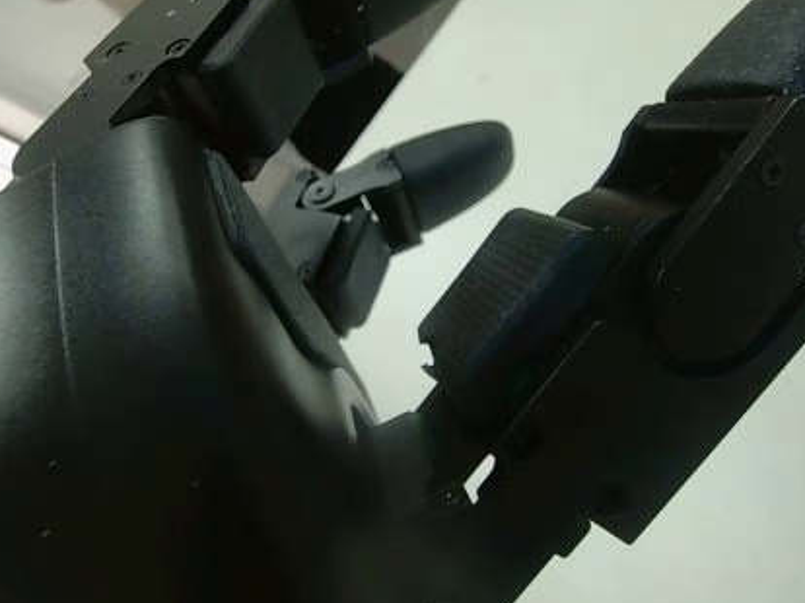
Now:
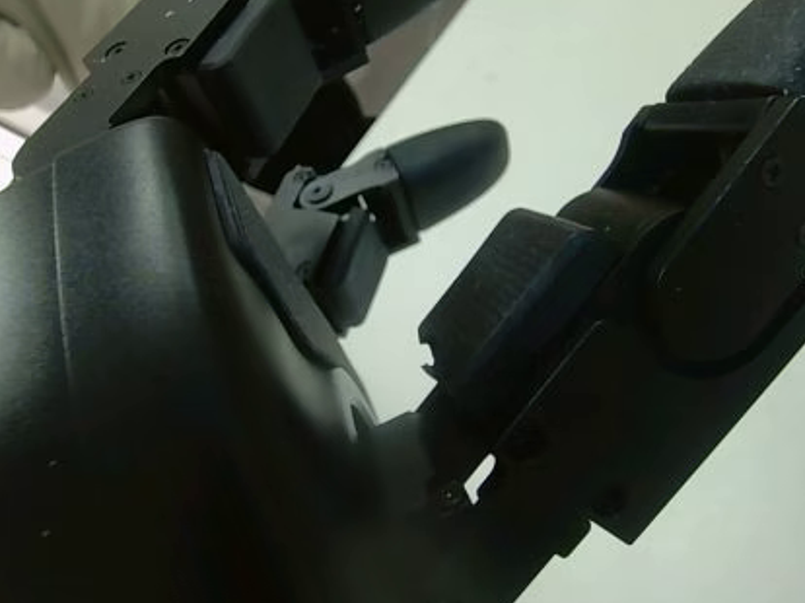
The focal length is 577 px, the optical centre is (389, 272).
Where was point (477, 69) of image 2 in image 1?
[471, 70]
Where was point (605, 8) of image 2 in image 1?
[598, 8]
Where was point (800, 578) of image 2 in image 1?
[799, 576]
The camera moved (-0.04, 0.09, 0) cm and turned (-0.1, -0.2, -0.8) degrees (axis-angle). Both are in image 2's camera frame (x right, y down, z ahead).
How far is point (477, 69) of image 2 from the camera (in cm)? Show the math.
In image 1: (471, 70)
Lens distortion: small
Without the rotation = (471, 70) rotated by (0.1, 0.2, 0.8) degrees = (476, 70)
Shift in x = 476 − 477 = -1 px, too small to triangulate
Depth by eye ≈ 42.6 cm
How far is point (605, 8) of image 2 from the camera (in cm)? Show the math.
In image 1: (598, 8)
Lens distortion: small
Without the rotation = (598, 8) rotated by (0.1, 0.2, 0.8) degrees = (604, 9)
Shift in x = 604 − 605 = -1 px, too small to triangulate
Depth by eye ≈ 33.4 cm
